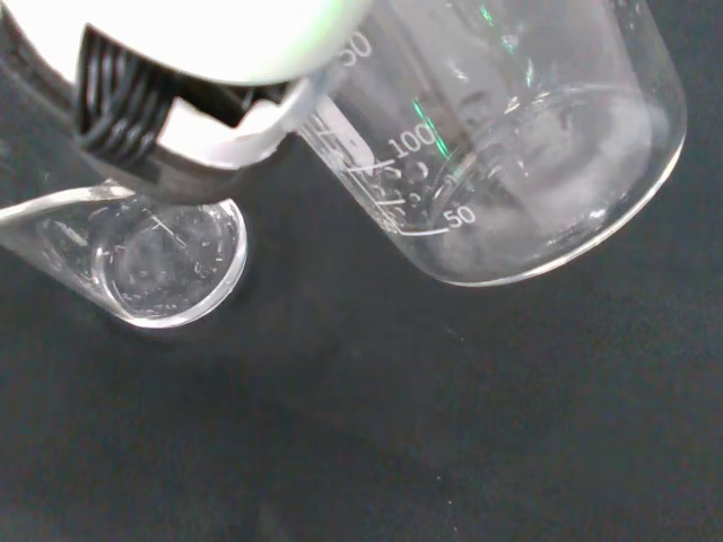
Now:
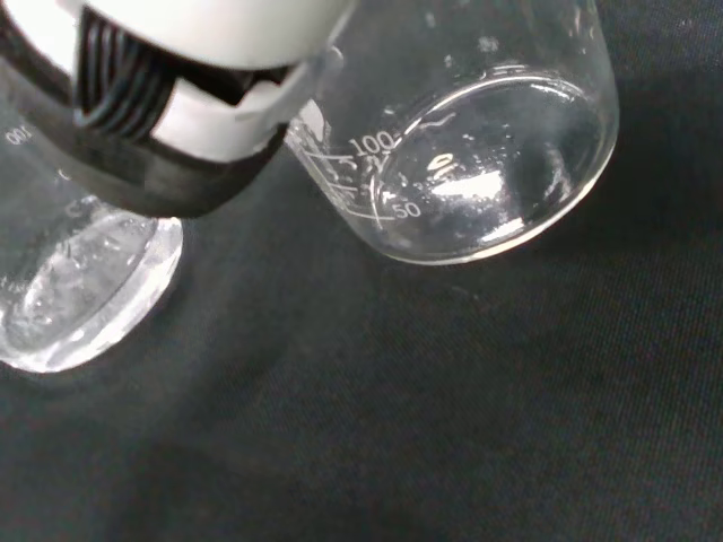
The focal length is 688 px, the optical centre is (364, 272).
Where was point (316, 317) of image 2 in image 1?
[359, 329]
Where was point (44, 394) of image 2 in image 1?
[153, 344]
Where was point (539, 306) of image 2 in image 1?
[496, 354]
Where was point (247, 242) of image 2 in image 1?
[301, 256]
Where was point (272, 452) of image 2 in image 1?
[337, 414]
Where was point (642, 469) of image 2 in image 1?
[538, 453]
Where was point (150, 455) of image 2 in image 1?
[252, 403]
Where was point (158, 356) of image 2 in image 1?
[244, 332]
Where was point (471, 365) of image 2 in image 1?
[457, 382]
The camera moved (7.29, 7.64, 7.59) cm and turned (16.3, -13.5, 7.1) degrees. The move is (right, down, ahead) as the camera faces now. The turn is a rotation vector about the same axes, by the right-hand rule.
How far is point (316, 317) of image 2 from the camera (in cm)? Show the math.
Match in image 1: (359, 329)
Lens distortion: small
Corrected for the turn = (359, 329) rotated by (-16.3, 13.5, -7.1) degrees = (551, 531)
Disparity in x = 551 - 316 = 235 px
Pixels from centre = 551 - 364 = 187 px
Depth = (focal length * move right - pixels from centre * move ahead) / disparity = (688 * 7.29 - 187 * 7.59) / 235 = (5015.52 - 1419.33) / 235 = 3596.19 / 235 = 15.3 cm
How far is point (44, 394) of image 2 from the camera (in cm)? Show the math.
Match in image 1: (153, 344)
Lens distortion: small
Corrected for the turn = (153, 344) rotated by (-16.3, 13.5, -7.1) degrees = (336, 564)
Disparity in x = 336 - 44 = 292 px
Pixels from centre = 336 - 364 = -28 px
Depth = (focal length * move right - pixels from centre * move ahead) / disparity = (688 * 7.29 - (-28) * 7.59) / 292 = (5015.52 - (-212.52)) / 292 = 5228.04 / 292 = 17.9 cm
